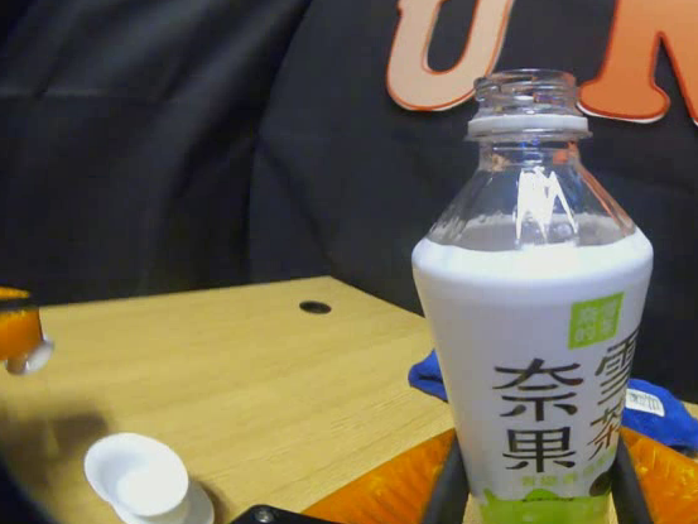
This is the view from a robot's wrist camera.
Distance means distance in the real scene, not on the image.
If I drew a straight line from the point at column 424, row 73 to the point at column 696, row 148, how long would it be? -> Roughly 407 mm in a straight line.
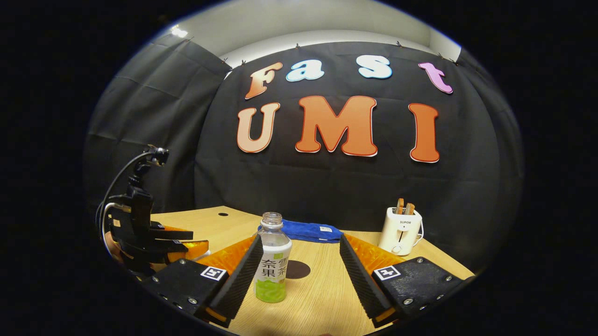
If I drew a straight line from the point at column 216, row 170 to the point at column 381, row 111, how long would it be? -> Roughly 895 mm in a straight line.
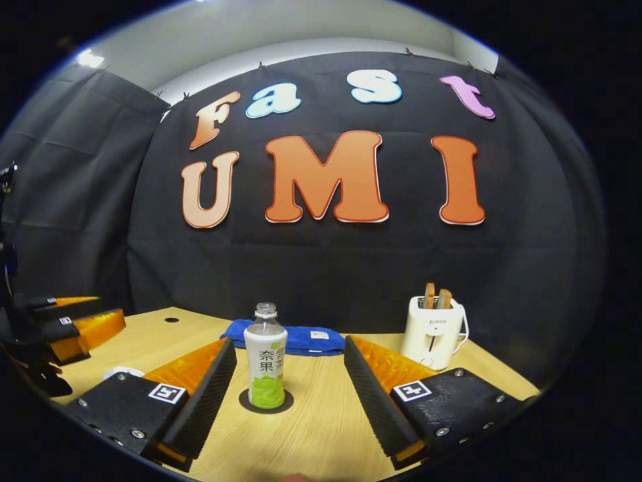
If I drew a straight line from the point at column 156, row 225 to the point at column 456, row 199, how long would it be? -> Roughly 1002 mm in a straight line.
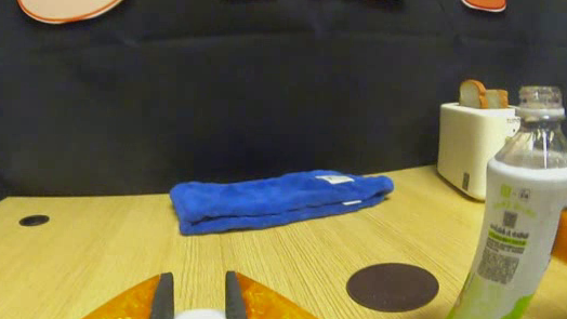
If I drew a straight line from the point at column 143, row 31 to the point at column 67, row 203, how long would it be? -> Roughly 410 mm in a straight line.
